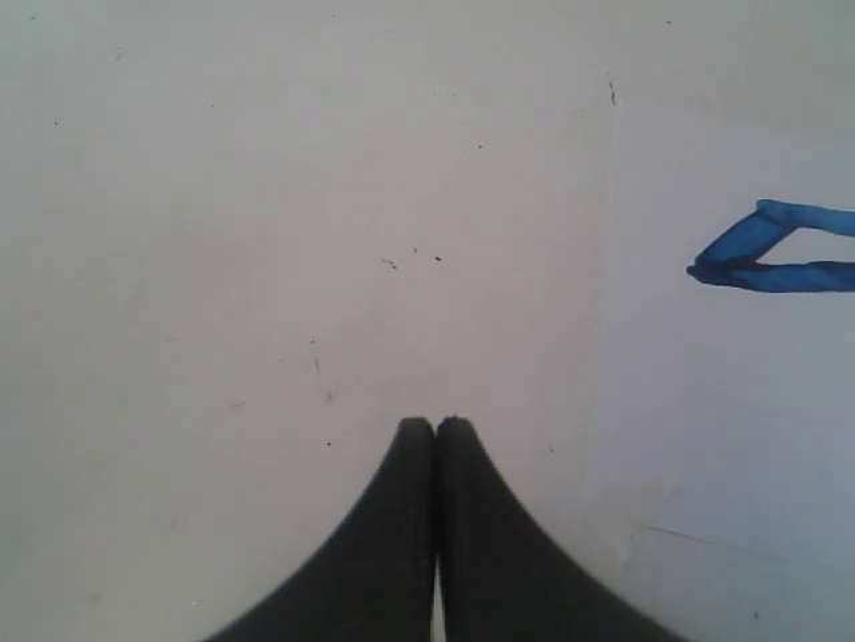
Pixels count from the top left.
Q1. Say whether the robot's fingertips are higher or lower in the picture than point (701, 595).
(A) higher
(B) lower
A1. A

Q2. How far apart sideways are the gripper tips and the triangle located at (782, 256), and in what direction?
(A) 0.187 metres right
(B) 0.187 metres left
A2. A

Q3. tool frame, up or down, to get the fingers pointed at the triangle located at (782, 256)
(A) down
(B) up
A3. A

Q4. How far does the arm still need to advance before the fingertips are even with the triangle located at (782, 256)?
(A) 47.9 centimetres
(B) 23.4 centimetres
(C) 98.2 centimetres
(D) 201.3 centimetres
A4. B

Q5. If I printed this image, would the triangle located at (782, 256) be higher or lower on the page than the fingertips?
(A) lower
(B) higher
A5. B

